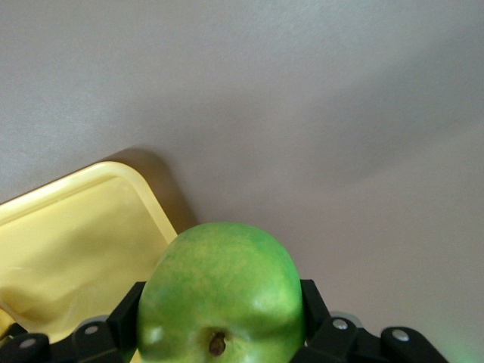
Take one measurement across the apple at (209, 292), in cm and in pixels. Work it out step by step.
Real size ~ 7.0 cm
Edge pixels: (142, 292), (301, 292)
Apparent size = 301 - 142 = 159 px
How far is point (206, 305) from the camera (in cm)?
11.3
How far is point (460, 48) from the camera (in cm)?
27.0
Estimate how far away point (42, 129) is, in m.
0.290
